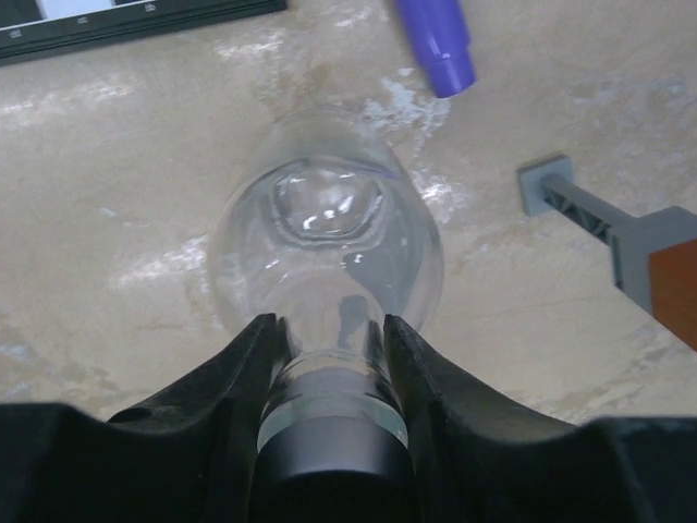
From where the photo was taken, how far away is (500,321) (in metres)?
0.360

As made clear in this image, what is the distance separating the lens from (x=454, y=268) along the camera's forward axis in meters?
0.338

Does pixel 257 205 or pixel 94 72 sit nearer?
pixel 257 205

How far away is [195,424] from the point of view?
0.230 feet

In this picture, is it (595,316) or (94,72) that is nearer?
(94,72)

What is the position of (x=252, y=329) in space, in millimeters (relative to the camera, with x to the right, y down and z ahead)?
(-29, 20, 139)

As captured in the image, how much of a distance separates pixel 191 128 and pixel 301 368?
225 mm

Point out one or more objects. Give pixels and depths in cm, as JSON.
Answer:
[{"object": "wine bottle", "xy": [323, 240], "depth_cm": 16.0}, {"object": "purple marker", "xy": [436, 39], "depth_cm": 24.8}]

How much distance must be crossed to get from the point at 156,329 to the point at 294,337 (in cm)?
24.7

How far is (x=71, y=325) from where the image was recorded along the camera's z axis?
0.333m

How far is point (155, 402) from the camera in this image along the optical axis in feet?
0.287

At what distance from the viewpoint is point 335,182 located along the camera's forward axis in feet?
0.529

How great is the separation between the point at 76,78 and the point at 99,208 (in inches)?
3.07

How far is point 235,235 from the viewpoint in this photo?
0.541 feet

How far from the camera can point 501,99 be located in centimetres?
29.2

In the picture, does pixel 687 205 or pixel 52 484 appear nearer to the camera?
pixel 52 484

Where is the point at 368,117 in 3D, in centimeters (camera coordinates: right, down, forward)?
(1.2, -8.8, 29.0)

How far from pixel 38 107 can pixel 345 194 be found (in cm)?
22.2
